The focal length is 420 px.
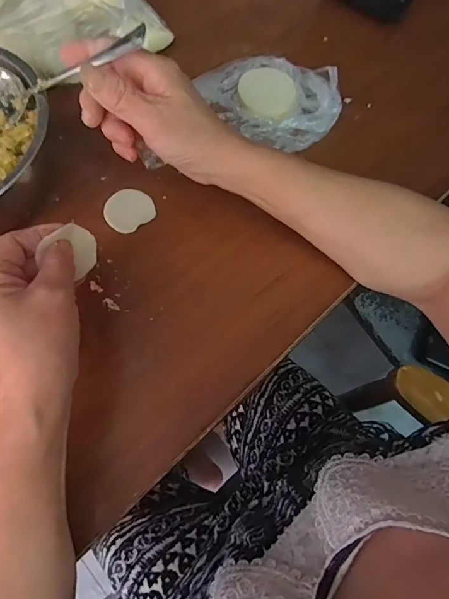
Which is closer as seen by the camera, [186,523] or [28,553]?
[28,553]

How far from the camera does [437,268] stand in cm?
32.3

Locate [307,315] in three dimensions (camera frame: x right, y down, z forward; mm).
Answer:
(71, 14, 358)

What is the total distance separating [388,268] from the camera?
13.30 inches

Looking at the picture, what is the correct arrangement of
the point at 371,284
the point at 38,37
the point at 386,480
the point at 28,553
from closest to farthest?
the point at 28,553
the point at 386,480
the point at 371,284
the point at 38,37

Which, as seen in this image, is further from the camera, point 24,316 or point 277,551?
point 277,551

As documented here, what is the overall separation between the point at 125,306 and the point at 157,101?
0.535 feet

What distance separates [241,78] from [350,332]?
847 mm

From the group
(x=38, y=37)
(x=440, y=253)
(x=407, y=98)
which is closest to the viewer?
(x=440, y=253)

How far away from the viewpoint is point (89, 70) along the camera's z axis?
11.30 inches

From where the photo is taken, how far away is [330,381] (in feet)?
3.94

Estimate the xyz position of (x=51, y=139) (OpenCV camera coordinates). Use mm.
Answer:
(-172, -160, 417)

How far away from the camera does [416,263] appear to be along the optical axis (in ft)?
1.07

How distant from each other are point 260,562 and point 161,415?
12.3 cm

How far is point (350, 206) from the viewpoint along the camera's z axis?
0.32m

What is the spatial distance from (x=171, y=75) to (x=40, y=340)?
0.662 feet

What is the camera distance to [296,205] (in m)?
0.33

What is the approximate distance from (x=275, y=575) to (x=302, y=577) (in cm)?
1.8

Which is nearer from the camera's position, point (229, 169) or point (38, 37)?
point (229, 169)

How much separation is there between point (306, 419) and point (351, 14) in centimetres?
53.1

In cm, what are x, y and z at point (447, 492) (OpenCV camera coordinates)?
(13.4, 11.6, 25.1)

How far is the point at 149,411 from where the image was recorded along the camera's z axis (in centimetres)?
33.1

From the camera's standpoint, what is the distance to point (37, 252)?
0.971 feet
